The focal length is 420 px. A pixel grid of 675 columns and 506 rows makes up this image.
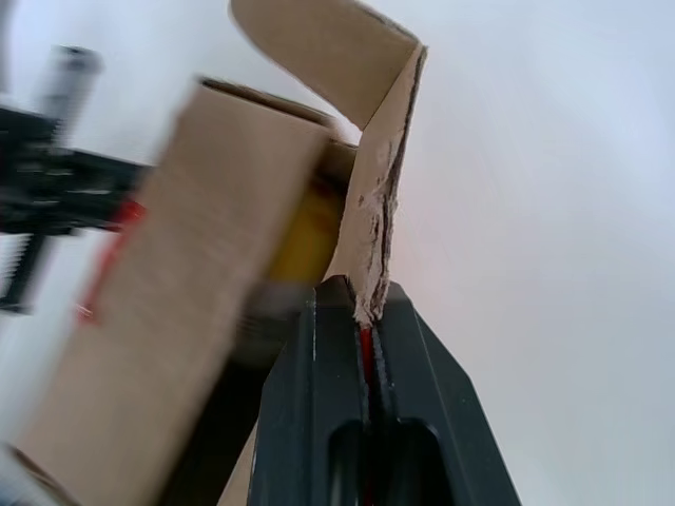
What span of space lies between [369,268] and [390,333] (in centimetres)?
1.2

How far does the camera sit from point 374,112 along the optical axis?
107 millimetres

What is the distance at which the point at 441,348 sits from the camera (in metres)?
0.067

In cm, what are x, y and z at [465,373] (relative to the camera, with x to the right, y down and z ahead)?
(2.1, 1.9, 6.4)

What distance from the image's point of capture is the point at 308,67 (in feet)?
0.353

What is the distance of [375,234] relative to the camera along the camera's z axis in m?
0.073

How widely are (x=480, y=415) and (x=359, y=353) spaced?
0.020 m

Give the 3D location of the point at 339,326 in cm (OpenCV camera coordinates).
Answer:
(0.1, 1.2, 6.7)

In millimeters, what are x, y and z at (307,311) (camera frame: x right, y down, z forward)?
(-4, 10, 70)

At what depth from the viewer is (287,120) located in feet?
0.391

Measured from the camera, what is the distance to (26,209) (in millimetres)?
166

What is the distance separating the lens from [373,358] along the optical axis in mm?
65

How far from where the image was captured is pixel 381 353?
0.208 feet

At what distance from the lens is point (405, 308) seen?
0.071 m
